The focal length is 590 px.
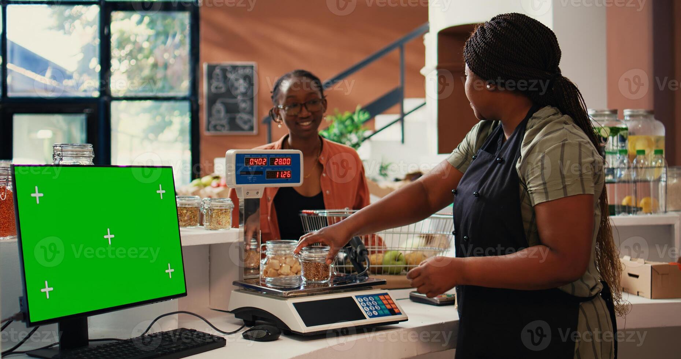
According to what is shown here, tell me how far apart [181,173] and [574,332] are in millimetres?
6577

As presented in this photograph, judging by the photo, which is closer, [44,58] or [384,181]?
[384,181]

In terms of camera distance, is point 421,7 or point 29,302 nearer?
point 29,302

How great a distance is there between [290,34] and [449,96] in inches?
170

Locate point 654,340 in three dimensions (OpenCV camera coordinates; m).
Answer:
(1.24, 0.64, 2.35)

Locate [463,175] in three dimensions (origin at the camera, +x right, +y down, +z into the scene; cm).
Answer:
(31, -1, 150)

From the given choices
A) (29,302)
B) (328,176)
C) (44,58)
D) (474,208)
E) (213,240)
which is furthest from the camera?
(44,58)

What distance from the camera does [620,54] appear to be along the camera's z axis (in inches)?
138

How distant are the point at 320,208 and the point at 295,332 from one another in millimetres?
1055

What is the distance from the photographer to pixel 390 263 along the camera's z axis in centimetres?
188

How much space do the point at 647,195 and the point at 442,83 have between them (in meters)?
1.45

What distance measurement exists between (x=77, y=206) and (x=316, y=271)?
577 mm

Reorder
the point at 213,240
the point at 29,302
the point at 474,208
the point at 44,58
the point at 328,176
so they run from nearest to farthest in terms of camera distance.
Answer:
the point at 29,302 → the point at 474,208 → the point at 213,240 → the point at 328,176 → the point at 44,58

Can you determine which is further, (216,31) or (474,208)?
(216,31)

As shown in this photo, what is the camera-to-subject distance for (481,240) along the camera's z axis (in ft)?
4.38

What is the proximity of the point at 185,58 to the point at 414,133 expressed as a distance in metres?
3.03

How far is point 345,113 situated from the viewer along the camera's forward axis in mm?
6742

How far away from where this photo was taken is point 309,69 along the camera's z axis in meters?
7.41

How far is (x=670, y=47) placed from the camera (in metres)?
3.28

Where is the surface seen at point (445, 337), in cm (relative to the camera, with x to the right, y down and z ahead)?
(27, 40, 152)

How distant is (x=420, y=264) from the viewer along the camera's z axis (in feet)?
4.28

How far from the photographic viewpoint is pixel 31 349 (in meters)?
1.30

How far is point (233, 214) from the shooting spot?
2615mm
